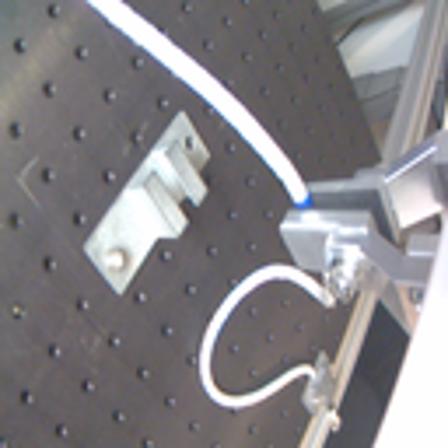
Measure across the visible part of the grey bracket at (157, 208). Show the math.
Physical size: about 3.5 cm
Opposite edges: (128, 187), (185, 228)
Size in the image = sqrt((185 - 128)^2 + (228 - 187)^2) = 70 px
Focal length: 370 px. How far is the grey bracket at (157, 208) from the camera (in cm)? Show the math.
Depth = focal length * physical size / size in the image = 370 * 3.5 / 70 = 18.5 cm
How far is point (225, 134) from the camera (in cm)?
24.7
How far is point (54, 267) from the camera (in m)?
0.179
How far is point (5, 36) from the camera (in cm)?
16.1
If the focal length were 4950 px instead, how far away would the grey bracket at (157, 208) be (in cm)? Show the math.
Depth = focal length * physical size / size in the image = 4950 * 3.5 / 70 = 247.5 cm
